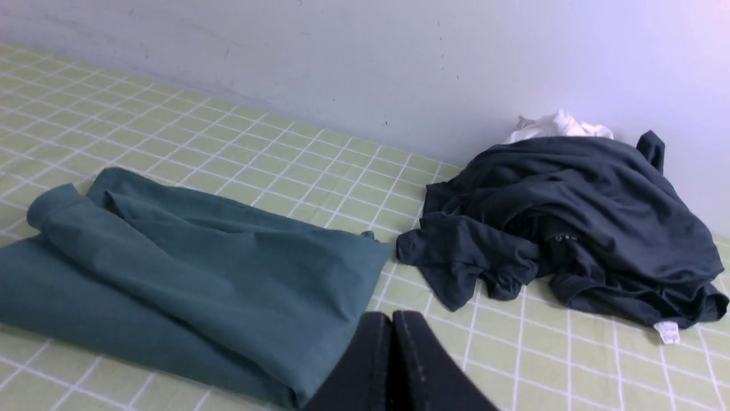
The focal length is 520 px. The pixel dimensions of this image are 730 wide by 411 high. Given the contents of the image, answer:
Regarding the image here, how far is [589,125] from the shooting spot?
0.666 m

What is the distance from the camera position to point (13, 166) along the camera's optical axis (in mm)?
613

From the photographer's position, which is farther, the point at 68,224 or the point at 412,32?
the point at 412,32

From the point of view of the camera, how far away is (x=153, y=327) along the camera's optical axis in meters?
0.413

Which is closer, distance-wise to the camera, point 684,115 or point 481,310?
point 481,310

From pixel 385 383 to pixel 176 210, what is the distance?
0.531 m

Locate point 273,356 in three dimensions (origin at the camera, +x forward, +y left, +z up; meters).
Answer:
(0.391, 0.077, -0.107)

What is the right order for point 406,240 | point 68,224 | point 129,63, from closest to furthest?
point 68,224 < point 406,240 < point 129,63

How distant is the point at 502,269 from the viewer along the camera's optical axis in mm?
555

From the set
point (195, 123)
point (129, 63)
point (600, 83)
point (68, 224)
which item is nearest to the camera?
point (68, 224)

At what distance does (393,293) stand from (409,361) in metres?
0.441

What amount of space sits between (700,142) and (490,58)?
11.13 inches

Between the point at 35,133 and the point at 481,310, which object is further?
the point at 35,133

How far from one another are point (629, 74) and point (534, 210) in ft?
0.780

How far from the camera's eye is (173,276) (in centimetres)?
45.1

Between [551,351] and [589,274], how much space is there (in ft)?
0.317

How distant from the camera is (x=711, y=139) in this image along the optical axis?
644mm

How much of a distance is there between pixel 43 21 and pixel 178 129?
1.163ft

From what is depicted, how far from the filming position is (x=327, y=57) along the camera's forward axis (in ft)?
2.434

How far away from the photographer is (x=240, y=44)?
77.2 centimetres

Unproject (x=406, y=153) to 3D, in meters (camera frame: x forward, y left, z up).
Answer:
(0.769, -0.045, 0.091)

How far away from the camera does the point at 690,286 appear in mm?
543

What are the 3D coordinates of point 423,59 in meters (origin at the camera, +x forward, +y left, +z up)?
(0.699, -0.064, 0.210)
